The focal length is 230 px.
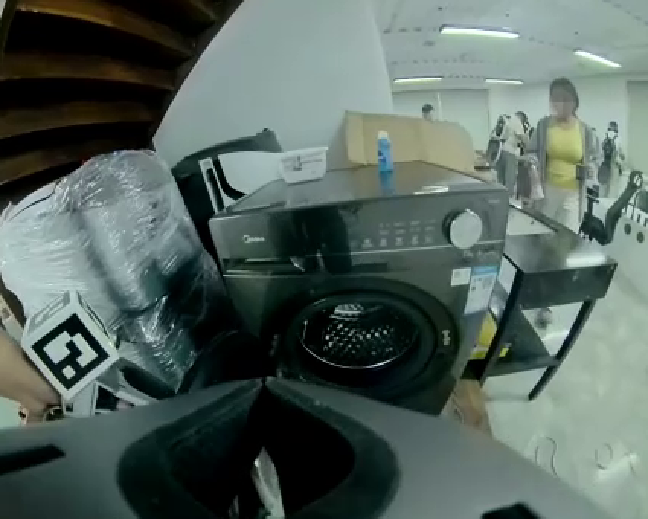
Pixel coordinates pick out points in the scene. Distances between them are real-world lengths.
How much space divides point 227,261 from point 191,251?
0.33 metres

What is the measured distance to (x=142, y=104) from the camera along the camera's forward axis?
3.573 ft

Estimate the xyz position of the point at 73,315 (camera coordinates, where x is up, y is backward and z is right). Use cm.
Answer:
(-4.5, -11.2, -19.7)

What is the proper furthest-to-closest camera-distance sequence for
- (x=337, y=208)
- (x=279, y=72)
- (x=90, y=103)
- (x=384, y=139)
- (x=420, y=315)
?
(x=279, y=72), (x=90, y=103), (x=384, y=139), (x=420, y=315), (x=337, y=208)

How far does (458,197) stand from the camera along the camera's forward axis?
37.9 cm

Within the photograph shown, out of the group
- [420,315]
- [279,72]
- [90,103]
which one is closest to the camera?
[420,315]

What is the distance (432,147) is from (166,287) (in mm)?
1092

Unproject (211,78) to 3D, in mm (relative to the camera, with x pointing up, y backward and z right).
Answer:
(1228, -1176, -675)

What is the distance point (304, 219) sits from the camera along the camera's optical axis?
0.41m

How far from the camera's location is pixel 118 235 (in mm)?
407

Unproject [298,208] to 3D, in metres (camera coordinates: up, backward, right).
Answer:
(0.091, -0.400, -0.044)

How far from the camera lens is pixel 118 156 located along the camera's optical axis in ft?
1.36

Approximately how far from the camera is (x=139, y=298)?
454 millimetres

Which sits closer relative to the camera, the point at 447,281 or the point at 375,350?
the point at 447,281

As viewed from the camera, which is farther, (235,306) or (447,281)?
(235,306)

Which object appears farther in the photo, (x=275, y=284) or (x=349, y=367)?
(x=349, y=367)

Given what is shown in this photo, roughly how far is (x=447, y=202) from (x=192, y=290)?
2.393 feet

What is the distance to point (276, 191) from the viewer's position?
0.61 metres

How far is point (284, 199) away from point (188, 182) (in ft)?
2.80

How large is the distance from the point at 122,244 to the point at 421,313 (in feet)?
2.34

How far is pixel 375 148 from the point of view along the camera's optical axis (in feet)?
2.87

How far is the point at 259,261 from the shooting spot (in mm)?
456

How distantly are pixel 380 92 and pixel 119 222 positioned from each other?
1.60 m
